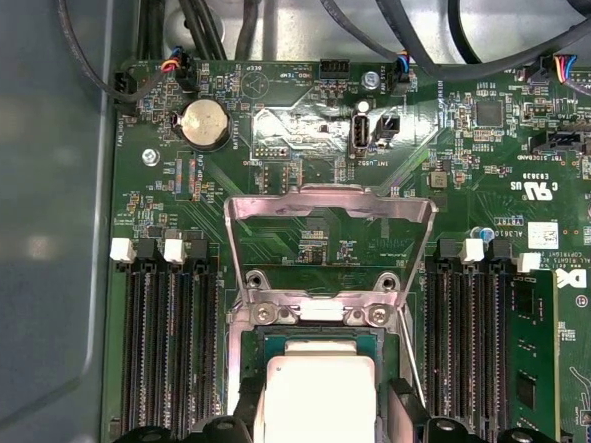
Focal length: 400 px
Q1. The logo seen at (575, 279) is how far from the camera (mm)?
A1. 164 millimeters

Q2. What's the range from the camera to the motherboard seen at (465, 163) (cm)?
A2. 16.9 centimeters

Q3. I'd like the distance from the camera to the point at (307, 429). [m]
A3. 0.143 meters

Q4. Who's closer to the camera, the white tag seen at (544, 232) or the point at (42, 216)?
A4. the point at (42, 216)

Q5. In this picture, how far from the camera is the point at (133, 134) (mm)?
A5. 173 millimeters

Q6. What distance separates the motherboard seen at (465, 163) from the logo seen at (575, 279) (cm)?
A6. 6.8 centimeters

